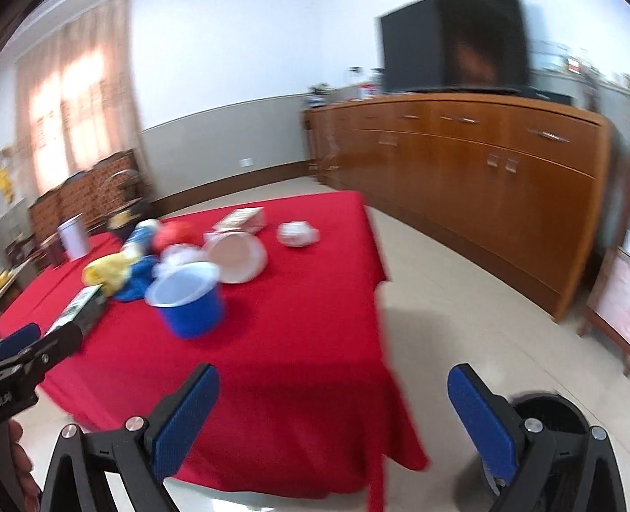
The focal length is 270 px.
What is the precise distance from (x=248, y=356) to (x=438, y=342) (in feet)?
2.349

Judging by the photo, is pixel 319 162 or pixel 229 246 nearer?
pixel 229 246

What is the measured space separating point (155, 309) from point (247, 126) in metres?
2.728

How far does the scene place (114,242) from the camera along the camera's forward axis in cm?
66.5

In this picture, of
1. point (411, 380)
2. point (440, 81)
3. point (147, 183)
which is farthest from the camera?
point (147, 183)

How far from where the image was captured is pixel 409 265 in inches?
46.19

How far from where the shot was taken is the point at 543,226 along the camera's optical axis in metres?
0.721

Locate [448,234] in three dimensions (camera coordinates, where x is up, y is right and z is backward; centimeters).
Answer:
(11.9, 65.7, -123.6)

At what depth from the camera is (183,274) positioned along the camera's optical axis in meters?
0.298

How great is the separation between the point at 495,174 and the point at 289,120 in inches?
93.32

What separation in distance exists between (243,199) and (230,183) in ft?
1.299

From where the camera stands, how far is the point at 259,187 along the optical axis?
2.877 metres

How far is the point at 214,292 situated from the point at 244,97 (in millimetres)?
2830

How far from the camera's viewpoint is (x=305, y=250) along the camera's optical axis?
1.317 ft

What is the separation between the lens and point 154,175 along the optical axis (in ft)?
7.945

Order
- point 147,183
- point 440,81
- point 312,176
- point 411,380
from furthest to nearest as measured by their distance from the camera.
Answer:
1. point 312,176
2. point 147,183
3. point 440,81
4. point 411,380

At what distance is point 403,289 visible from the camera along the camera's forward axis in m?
1.027

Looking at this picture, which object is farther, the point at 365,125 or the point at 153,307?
the point at 365,125

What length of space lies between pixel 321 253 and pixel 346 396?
0.214 metres

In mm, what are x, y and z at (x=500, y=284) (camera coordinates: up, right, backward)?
(-101, 788, -964)

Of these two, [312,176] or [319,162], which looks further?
[312,176]

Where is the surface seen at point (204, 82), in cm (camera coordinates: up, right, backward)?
(179.9, -114.4, -222.2)

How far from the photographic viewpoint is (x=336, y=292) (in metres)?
0.299
